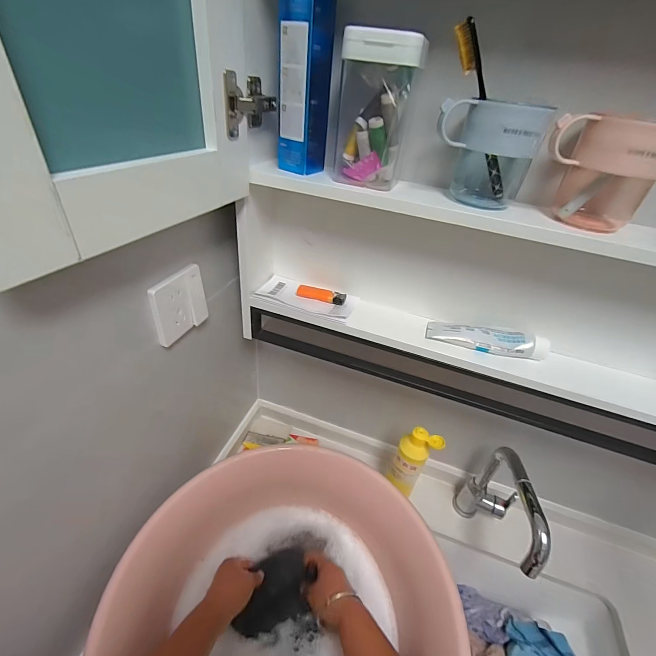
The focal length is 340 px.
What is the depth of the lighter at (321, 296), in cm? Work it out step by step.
Edges: (296, 289), (345, 300)
Actual size: about 8.3 cm
Apparent size = sqrt((345 - 296)^2 + (300 - 289)^2) = 50 px
Depth = focal length * actual size / apparent size = 340 * 8.3 / 50 = 56.4 cm
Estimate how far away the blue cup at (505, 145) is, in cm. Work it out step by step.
Edges: (437, 124), (552, 124)
Actual size: about 13.2 cm
Apparent size = 552 - 437 = 115 px
Depth = focal length * actual size / apparent size = 340 * 13.2 / 115 = 39.0 cm
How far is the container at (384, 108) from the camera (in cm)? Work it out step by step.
Edges: (392, 28), (369, 188)
Actual size: about 18.9 cm
Apparent size = sqrt((392 - 369)^2 + (188 - 28)^2) = 162 px
Depth = focal length * actual size / apparent size = 340 * 18.9 / 162 = 39.7 cm
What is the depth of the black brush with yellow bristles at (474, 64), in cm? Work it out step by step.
Edges: (465, 19), (498, 201)
Actual size: about 19.8 cm
Apparent size = sqrt((498 - 465)^2 + (201 - 19)^2) = 185 px
Depth = focal length * actual size / apparent size = 340 * 19.8 / 185 = 36.4 cm
